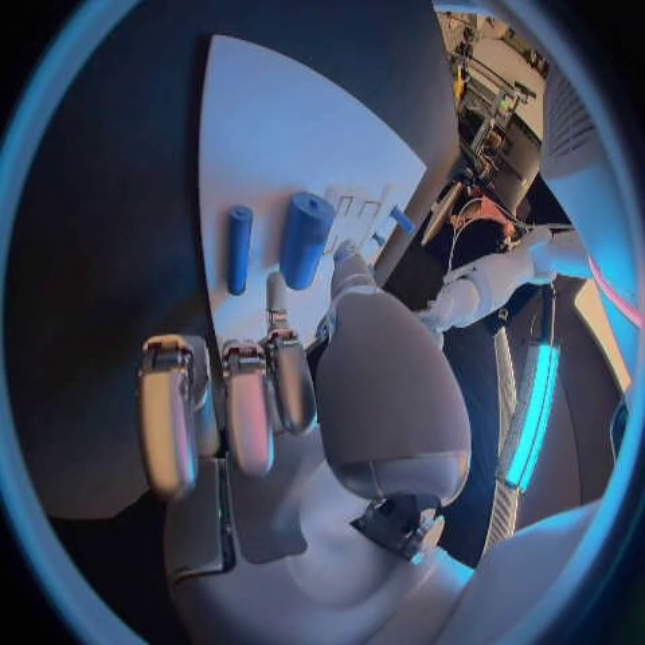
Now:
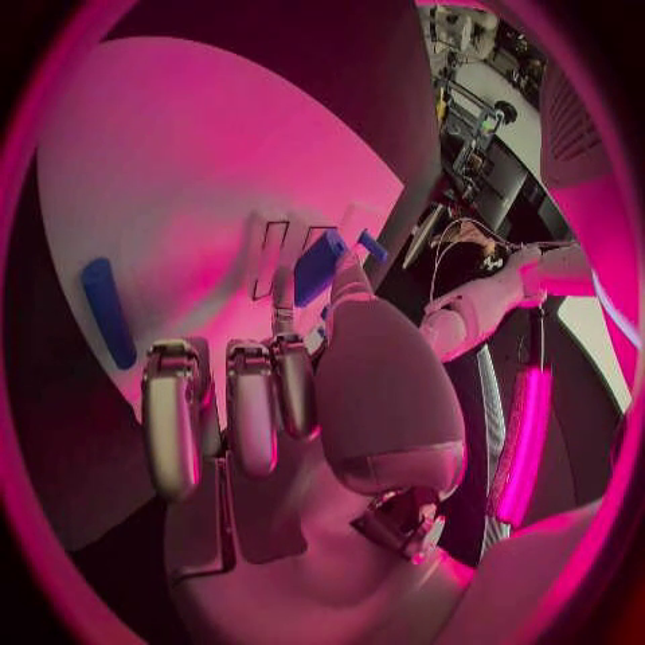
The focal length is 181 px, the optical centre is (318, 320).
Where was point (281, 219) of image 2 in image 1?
[348, 194]
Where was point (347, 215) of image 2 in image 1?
[385, 191]
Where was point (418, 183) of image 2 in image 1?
[438, 164]
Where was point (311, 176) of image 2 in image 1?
[364, 164]
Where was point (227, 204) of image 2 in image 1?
[316, 180]
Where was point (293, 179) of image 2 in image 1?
[354, 165]
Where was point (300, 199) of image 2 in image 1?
[356, 180]
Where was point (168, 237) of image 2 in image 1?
[279, 197]
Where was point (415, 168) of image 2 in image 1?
[436, 151]
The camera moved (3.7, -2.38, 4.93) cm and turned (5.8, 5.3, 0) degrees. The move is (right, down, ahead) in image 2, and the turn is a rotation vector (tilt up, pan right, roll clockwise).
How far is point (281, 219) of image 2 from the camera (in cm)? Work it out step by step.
Match in image 1: (348, 194)
Lens distortion: too large to triangulate
Depth ≈ 10.9 cm
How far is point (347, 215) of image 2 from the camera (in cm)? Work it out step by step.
Match in image 1: (385, 191)
Lens distortion: too large to triangulate
Depth ≈ 19.0 cm
